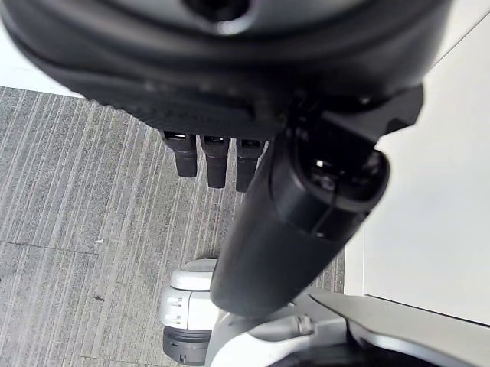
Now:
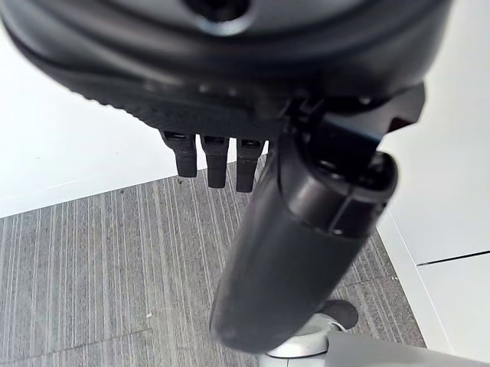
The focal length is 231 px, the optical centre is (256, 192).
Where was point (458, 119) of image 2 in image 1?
[481, 182]
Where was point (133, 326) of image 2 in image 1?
[81, 245]
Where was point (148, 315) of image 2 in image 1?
[99, 241]
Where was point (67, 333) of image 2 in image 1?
[13, 227]
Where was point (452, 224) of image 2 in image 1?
[421, 277]
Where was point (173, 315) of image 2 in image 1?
[123, 250]
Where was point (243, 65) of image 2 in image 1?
on the gripper
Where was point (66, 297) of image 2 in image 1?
[22, 192]
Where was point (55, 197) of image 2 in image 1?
[44, 85]
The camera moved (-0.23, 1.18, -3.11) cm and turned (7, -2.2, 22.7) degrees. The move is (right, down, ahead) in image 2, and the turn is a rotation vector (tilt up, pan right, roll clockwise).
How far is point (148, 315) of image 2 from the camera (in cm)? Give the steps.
Same point in image 1: (99, 241)
Lens distortion: small
With the camera's turn undone = (99, 241) rotated by (-7, 2.2, -22.7) degrees = (141, 327)
Disparity in y = 327 - 315 = 12 px
Pixels from centre = 327 - 192 = 135 px
Depth = (focal length × move down - pixels from centre × move ahead) / disparity = (231 × 1.18 - 135 × (-3.11)) / 12 = (272.58 - (-419.85)) / 12 = 692.43 / 12 = 57.7 cm
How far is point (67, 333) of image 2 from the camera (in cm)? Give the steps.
Same point in image 1: (13, 227)
Lens distortion: small
With the camera's turn undone = (13, 227) rotated by (-7, 2.2, -22.7) degrees = (57, 346)
Disparity in y = 346 - 333 = 13 px
Pixels from centre = 346 - 192 = 154 px
Depth = (focal length × move down - pixels from centre × move ahead) / disparity = (231 × 1.18 - 154 × (-3.11)) / 13 = (272.58 - (-478.94)) / 13 = 751.52 / 13 = 57.8 cm
